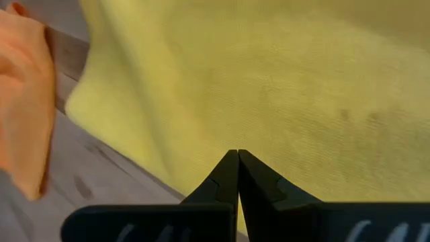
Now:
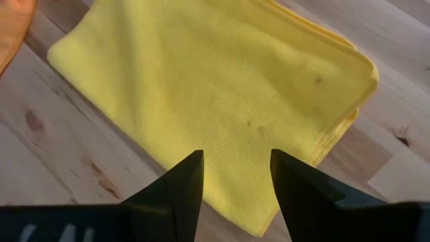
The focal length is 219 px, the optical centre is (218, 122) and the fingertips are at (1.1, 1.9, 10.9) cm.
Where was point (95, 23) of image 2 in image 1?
[100, 61]
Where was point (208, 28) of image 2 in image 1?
out of view
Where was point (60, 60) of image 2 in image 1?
[77, 111]
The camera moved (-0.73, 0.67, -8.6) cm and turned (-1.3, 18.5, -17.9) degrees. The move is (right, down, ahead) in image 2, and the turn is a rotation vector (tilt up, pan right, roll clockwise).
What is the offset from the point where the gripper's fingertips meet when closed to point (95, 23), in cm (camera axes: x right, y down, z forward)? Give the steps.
Same point in image 1: (100, 61)
Lens distortion: small
Corrected for the turn = (100, 61) rotated by (1.3, -18.5, 17.9) degrees = (21, -17)
Shift in x = 21 - 95 = -74 px
Pixels from centre = 21 - 218 = -197 px
Depth = (focal length * move right - pixels from centre * move ahead) / shift = (219 * (-0.73) - (-197) * (-8.6)) / (-74) = (-159.87 - 1694.2) / (-74) = -1854.07 / (-74) = 25.1 cm
Right of the camera ≈ -14.4 cm
Down from the camera ≈ -11.4 cm
Offset = (right, down, depth) - fingertips = (-14.4, -11.4, 25.1) - (1.1, 1.9, 10.9) = (-15.5, -13.3, 14.2) cm
Between the fingers? no
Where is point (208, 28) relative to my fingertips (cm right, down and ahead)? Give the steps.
Same point in image 1: out of view, so can't triangulate
Depth by eye ≈ 22.5 cm
Right of the camera = (x - centre x) * depth / focal length = (208 - 218) * 22.5 / 219 = -1.0 cm
Down from the camera = (y - centre y) * depth / focal length = (28 - 122) * 22.5 / 219 = -9.7 cm
Offset = (right, down, depth) - fingertips = (-1.0, -9.7, 22.5) - (1.1, 1.9, 10.9) = (-2.1, -11.6, 11.6) cm
Between the fingers? no
